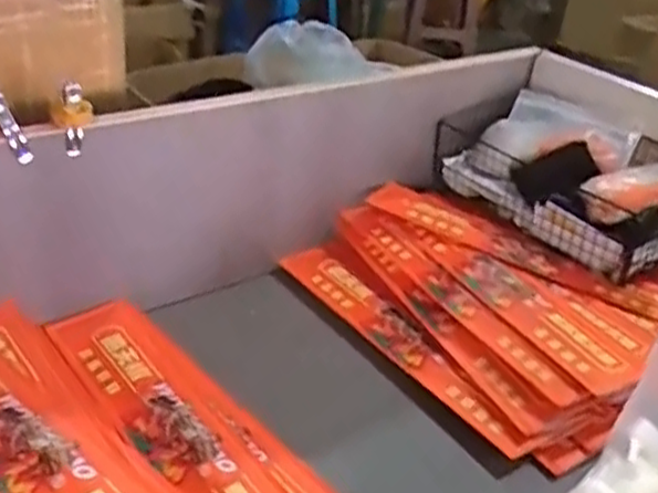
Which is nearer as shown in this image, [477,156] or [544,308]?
[544,308]

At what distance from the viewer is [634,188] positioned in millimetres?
775

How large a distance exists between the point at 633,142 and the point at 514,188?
13.4 cm

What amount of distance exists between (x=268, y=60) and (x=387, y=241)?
13.71 inches

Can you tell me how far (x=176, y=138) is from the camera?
2.310 feet

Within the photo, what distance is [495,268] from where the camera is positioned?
0.783 m

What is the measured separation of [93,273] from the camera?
0.855 meters

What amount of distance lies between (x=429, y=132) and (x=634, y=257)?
26.4 centimetres

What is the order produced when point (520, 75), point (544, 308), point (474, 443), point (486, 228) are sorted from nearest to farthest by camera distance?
1. point (474, 443)
2. point (544, 308)
3. point (486, 228)
4. point (520, 75)

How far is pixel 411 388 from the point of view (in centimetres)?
70.3

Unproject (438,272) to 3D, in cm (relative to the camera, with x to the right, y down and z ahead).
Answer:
(10.7, 2.5, 77.9)

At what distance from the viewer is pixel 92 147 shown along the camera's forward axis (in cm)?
65.4

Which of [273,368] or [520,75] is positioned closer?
[273,368]

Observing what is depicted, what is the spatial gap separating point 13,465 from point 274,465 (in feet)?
0.628

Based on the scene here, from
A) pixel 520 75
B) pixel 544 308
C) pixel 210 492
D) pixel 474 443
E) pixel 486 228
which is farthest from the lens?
pixel 520 75

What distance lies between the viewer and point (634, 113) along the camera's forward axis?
0.869 m

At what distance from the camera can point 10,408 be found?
1.812ft

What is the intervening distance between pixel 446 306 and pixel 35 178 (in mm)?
384

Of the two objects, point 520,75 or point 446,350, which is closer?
point 446,350

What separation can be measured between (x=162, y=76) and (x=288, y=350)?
428 millimetres

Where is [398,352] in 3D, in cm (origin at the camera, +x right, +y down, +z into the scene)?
(6.4, 9.7, 73.3)

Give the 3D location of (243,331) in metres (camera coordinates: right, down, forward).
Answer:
(-0.081, 0.081, 0.759)

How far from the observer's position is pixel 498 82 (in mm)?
920
